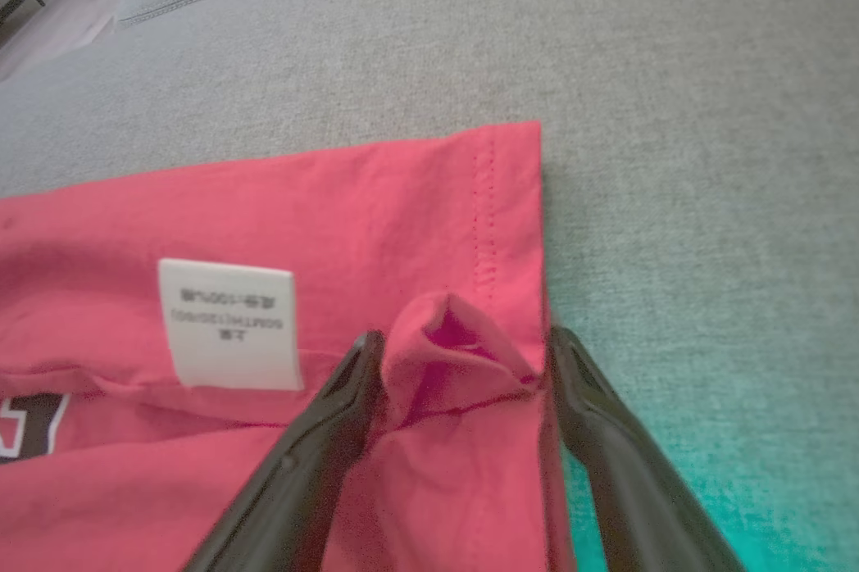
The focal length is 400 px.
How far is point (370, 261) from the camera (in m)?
0.105
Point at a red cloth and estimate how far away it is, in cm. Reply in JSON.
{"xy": [398, 222], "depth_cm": 10.6}
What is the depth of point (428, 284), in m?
0.102
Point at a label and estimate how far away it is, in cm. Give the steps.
Position in the image: (227, 302)
Opposite edges: (165, 324), (295, 324)
Span in the image = 295 − 165 = 130 px
Real span ≈ 2.7 cm
Distance from the camera = focal length × real span / span in the image = 400 × 2.7 / 130 = 8.3 cm
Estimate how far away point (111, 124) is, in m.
0.189
